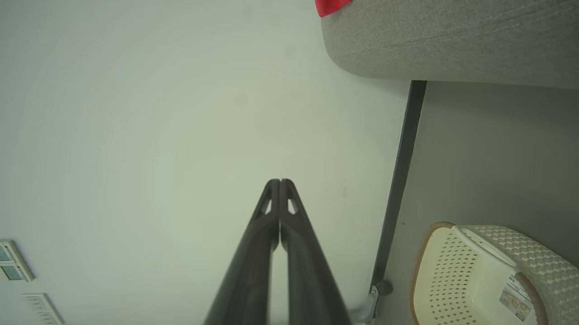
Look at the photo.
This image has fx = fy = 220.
the point at (390, 115) further than 0.4 m from cam
Answer yes or no.

Yes

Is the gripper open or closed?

It is closed.

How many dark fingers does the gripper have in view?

The gripper has two dark fingers in view.

Am I right that the seat at (452, 45) is closer to the camera than the basket at (425, 257), or not? Answer yes or no.

Yes

What's the straight distance from the basket at (425, 257) over to the seat at (452, 45)?

0.456 m

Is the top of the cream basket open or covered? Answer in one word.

Open

